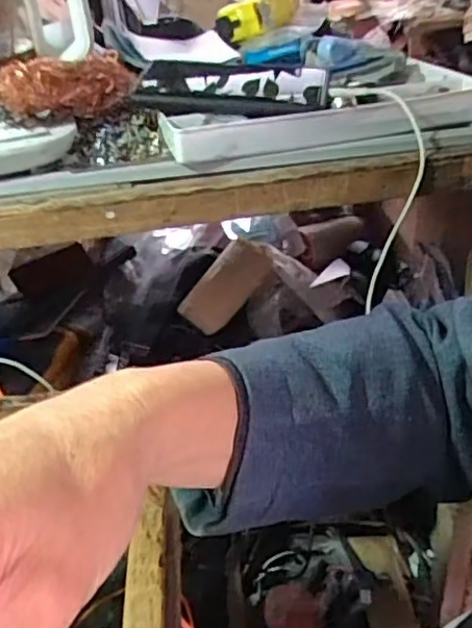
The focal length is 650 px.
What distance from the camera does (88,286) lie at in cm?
89.4

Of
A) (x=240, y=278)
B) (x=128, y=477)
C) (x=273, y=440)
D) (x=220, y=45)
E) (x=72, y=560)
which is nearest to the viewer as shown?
(x=72, y=560)

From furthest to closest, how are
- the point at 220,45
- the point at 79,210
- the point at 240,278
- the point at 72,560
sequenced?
the point at 240,278, the point at 220,45, the point at 79,210, the point at 72,560

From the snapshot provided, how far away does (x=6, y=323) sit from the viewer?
34.09 inches

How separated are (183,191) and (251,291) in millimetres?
351

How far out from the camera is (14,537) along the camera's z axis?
19.0 cm

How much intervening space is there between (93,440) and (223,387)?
0.226 feet

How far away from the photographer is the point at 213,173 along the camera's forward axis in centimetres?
49.9

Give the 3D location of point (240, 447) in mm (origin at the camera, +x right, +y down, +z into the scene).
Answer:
(2, 58, 284)

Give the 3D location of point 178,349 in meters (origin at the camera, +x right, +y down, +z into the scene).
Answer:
(-0.076, 0.047, 0.861)

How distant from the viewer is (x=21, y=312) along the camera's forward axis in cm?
87.9

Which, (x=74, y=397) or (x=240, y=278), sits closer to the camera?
(x=74, y=397)

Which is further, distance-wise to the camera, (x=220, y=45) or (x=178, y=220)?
(x=220, y=45)

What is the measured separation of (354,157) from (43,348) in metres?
0.528

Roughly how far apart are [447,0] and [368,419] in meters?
2.351

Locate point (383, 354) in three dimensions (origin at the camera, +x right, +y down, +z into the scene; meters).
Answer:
(0.077, 0.021, 0.339)

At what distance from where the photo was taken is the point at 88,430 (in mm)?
222

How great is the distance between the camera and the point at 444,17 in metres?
2.199

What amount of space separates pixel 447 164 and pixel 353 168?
0.242 ft

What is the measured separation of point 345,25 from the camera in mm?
2511

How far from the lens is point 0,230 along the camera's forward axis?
0.488 m

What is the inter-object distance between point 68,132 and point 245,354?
0.287m

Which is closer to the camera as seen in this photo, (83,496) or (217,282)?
(83,496)
